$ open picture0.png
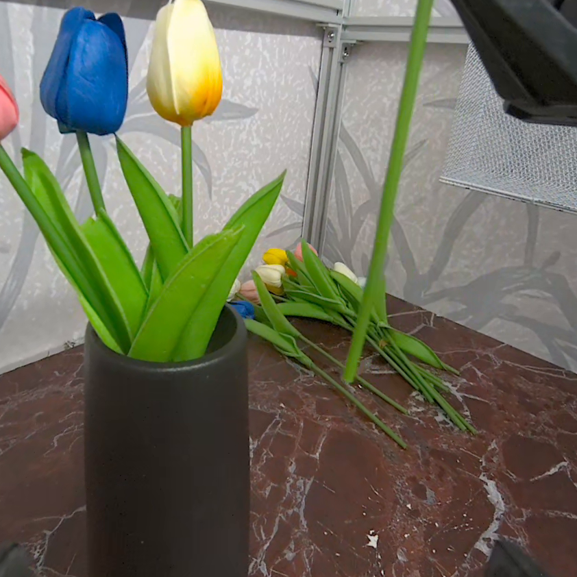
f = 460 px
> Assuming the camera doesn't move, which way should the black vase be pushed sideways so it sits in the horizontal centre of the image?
Right
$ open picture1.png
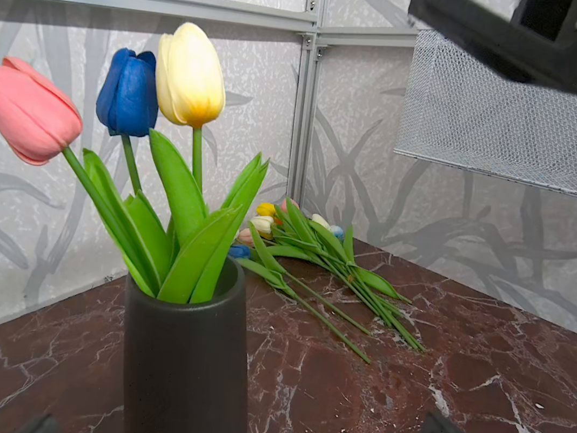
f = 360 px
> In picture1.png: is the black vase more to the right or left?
Left
